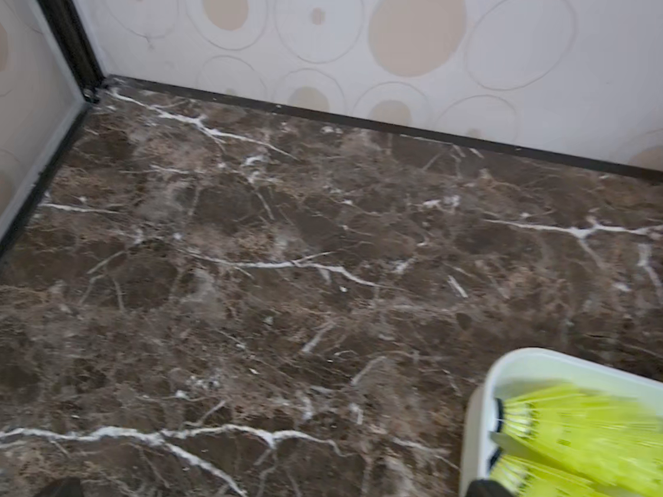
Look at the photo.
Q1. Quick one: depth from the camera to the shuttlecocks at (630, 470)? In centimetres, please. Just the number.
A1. 32.2

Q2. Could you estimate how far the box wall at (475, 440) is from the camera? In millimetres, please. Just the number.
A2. 314

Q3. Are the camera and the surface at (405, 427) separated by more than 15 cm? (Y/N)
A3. Y.

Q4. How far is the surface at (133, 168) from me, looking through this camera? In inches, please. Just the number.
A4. 18.0

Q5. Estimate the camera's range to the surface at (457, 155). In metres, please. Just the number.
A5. 0.530

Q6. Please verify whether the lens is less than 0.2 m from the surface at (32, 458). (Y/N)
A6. N.

